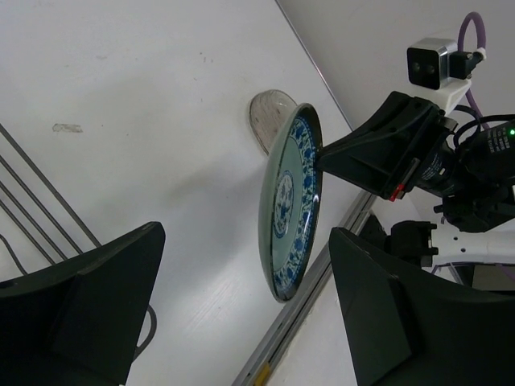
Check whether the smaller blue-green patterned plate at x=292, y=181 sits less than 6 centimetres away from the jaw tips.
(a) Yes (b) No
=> (b) No
